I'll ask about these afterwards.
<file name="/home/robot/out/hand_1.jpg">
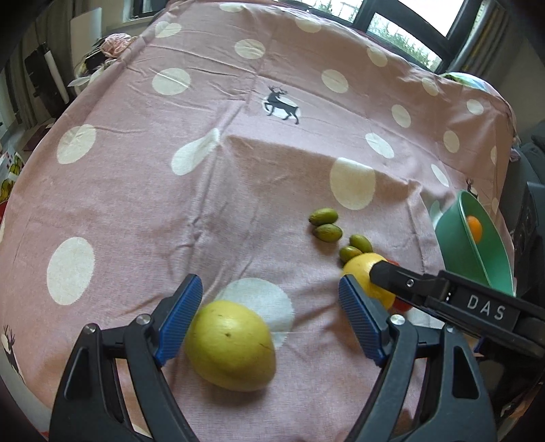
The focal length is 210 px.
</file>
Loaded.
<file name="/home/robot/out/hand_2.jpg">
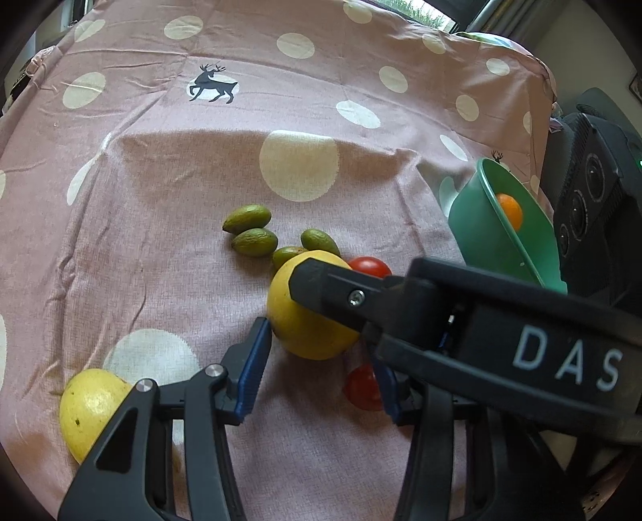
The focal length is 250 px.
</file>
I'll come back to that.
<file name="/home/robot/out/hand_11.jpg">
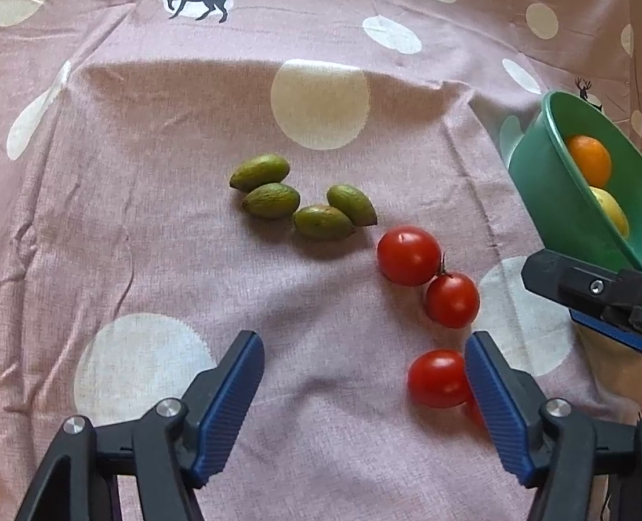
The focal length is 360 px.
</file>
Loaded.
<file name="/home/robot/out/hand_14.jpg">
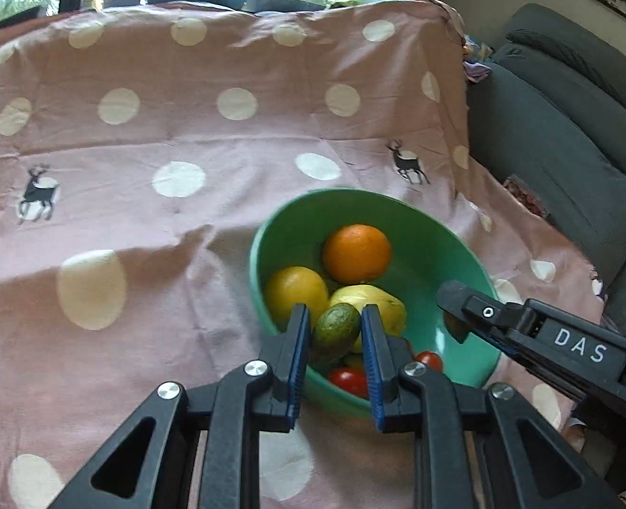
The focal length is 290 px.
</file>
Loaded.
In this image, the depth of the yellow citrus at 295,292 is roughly 21 cm.
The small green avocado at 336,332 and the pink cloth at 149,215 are 25 cm apart.
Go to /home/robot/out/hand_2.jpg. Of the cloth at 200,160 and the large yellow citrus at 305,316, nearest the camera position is the large yellow citrus.
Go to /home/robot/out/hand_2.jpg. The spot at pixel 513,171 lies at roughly 43 cm from the camera.
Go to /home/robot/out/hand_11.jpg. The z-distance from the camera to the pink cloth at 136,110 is 17 cm.
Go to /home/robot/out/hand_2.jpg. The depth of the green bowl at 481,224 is 16 cm.
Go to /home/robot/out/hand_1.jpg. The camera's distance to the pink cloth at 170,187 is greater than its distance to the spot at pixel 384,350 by 13 cm.
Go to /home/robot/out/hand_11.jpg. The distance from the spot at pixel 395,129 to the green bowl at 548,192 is 11 cm.
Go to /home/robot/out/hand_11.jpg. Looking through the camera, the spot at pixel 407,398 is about 16 cm away.
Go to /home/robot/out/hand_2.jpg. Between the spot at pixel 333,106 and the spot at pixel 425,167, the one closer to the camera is the spot at pixel 425,167.
